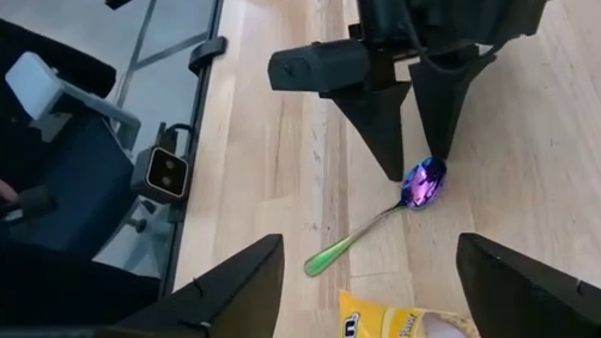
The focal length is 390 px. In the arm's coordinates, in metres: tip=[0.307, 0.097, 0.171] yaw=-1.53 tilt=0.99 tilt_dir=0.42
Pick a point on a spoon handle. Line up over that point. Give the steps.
Spoon handle: at (319, 263)
Where the gripper would land: (481, 334)
Offset right in the picture ~ -0.112 m
Offset up in the picture ~ 0.061 m
Picture right, in the arm's axes = (cos(yaw), sin(yaw)) = (cos(-1.53), sin(-1.53)) = (0.041, -0.999)
Picture up, in the arm's axes = (-sin(yaw), cos(yaw)) = (0.999, 0.041)
Move = offset right * picture right + offset up * picture up = -0.112 * (0.041, -0.999) + 0.061 * (0.999, 0.041) = (0.056, 0.114) m
New position = tip + move = (0.307, 0.097) + (0.056, 0.114) = (0.363, 0.211) m
Length of the move = sqrt(0.056**2 + 0.114**2) = 0.127 m
Lined up before the move (within 0.02 m)? 0.127 >= 0.02, so no
